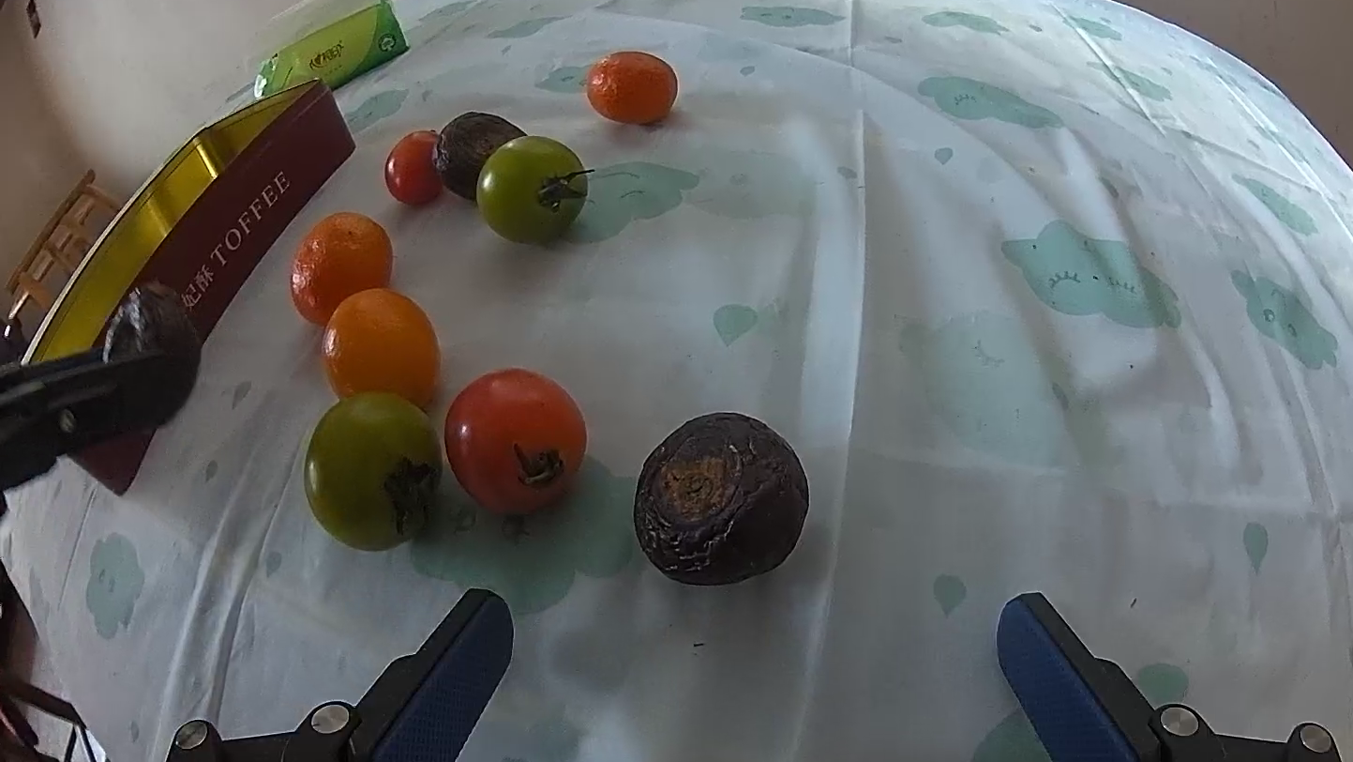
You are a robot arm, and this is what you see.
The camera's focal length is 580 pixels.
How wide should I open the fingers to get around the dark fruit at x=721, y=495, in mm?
34 mm
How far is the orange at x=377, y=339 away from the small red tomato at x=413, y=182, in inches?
4.1 in
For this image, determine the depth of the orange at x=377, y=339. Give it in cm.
12.6 cm
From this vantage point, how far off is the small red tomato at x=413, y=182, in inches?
7.4 in
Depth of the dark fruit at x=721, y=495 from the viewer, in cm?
10.6 cm
